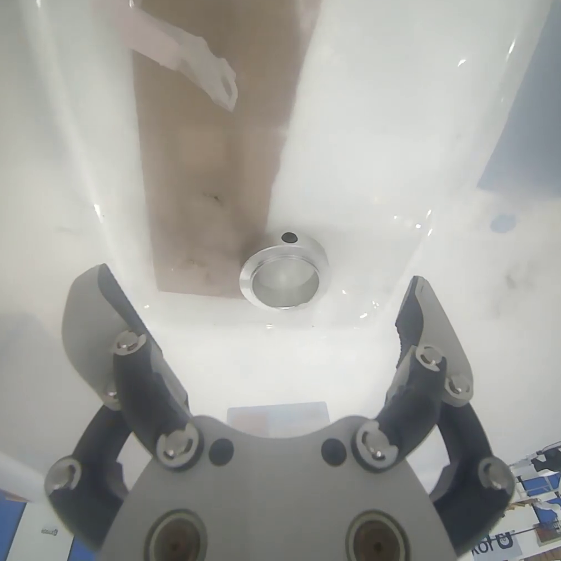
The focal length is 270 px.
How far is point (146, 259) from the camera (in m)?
0.150
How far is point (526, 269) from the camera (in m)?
0.168
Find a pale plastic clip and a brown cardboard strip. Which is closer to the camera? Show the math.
Pale plastic clip: pixel (197, 69), depth ≈ 9.4 cm
Brown cardboard strip: pixel (203, 157), depth ≈ 11.5 cm
Comparison: 9.4 < 11.5
Answer: pale plastic clip
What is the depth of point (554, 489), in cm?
261.5
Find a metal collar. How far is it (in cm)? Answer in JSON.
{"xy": [282, 277], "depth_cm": 16.1}
